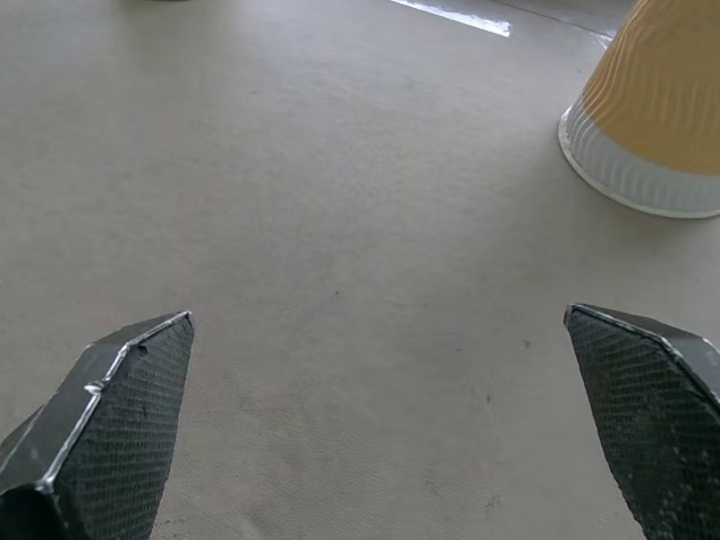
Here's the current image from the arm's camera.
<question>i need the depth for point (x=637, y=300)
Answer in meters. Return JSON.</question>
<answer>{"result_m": 0.174}</answer>
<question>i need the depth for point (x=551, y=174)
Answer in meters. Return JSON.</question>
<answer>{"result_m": 0.211}</answer>
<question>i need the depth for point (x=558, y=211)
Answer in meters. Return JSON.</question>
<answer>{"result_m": 0.198}</answer>
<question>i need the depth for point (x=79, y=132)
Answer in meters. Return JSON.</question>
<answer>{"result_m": 0.202}</answer>
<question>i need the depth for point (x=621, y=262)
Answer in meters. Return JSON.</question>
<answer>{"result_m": 0.185}</answer>
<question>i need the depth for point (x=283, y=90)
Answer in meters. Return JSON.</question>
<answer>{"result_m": 0.229}</answer>
